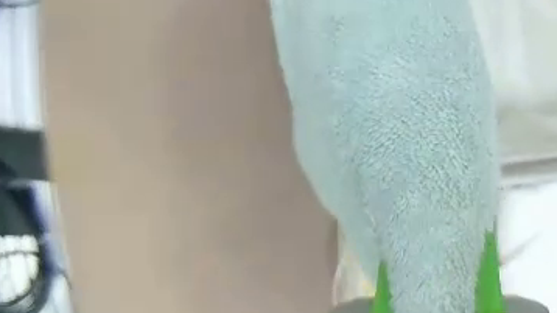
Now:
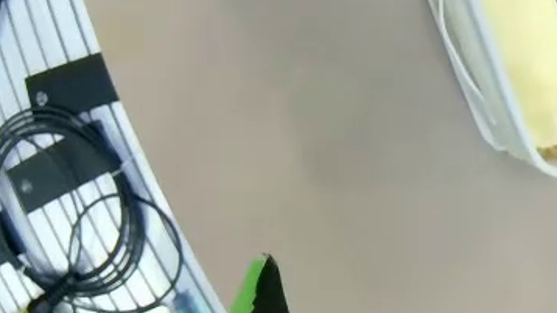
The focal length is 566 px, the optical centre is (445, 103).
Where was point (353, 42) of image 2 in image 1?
[264, 248]
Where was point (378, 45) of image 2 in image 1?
[284, 257]
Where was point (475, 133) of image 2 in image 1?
out of view
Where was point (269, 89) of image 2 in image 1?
[184, 260]
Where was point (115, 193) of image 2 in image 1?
[36, 253]
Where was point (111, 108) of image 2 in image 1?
[46, 185]
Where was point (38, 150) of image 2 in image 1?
out of view
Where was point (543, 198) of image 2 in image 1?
out of view
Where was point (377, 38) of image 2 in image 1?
[285, 250]
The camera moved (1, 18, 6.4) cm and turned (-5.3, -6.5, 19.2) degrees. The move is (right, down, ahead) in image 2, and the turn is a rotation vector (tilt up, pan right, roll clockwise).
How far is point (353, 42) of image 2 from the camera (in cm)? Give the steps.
Match in image 1: (264, 248)
Lens distortion: too large to triangulate
Depth by eye ≈ 47.1 cm
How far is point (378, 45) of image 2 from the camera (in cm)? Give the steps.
Match in image 1: (284, 257)
Lens distortion: too large to triangulate
Depth by eye ≈ 47.5 cm
